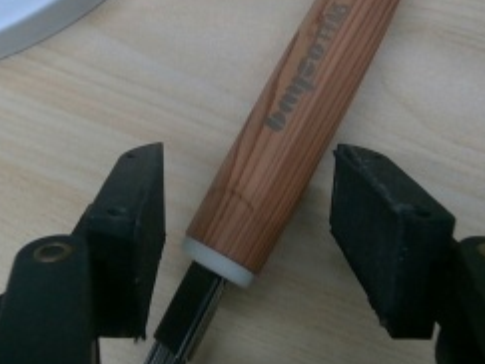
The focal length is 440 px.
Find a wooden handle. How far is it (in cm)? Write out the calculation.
Pixel: (296, 115)
Edges: (280, 60), (350, 98)
Span in the image = sqrt((350 - 280)^2 + (98 - 60)^2) = 80 px
Physical span: about 2.0 cm
Distance from the camera = focal length * physical span / span in the image = 440 * 2.0 / 80 = 11.0 cm
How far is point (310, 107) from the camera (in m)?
0.105
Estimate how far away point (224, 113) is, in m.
0.128
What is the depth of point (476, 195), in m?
0.114
